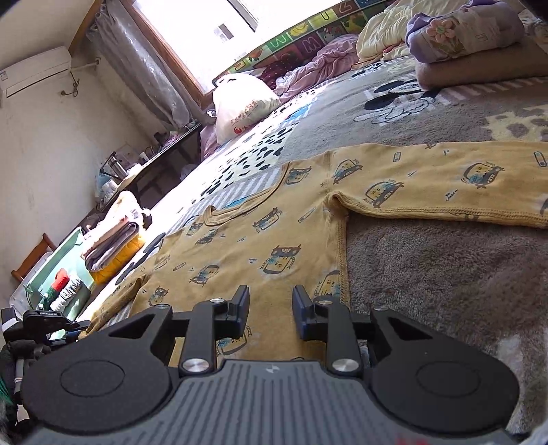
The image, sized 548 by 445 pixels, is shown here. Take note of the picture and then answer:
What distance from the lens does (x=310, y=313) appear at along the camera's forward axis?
0.321 feet

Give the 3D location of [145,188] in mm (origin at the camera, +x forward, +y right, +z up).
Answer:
(2112, -1143, 392)

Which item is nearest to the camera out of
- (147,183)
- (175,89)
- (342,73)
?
(342,73)

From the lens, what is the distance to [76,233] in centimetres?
115.0

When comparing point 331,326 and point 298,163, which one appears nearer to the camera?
point 331,326

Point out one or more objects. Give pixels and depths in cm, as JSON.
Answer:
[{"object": "grey plush blanket", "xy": [445, 274], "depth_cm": 10.7}]

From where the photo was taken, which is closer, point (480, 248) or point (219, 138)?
point (480, 248)

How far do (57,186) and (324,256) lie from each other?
2.121 m

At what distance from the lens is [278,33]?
1.412 meters

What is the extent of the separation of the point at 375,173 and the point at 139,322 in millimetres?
211

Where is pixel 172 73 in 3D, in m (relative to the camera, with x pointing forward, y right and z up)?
(1.720, -0.820, 1.324)

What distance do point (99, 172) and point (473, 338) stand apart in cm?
217.2

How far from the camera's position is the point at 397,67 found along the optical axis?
527 millimetres

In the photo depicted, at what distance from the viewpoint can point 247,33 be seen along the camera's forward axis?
1.467 metres

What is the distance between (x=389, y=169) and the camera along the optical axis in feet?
0.650

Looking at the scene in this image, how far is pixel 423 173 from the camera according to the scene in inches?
6.62

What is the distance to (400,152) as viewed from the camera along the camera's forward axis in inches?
8.28

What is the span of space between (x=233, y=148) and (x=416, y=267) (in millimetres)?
901
